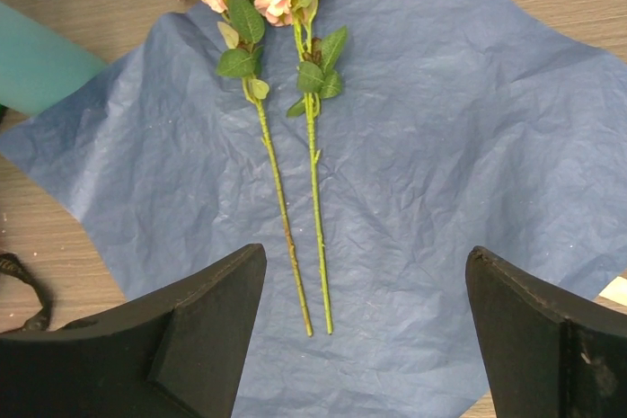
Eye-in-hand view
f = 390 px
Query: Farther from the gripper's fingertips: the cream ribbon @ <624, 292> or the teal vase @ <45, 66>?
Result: the teal vase
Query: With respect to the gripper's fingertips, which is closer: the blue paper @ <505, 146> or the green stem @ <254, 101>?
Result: the blue paper
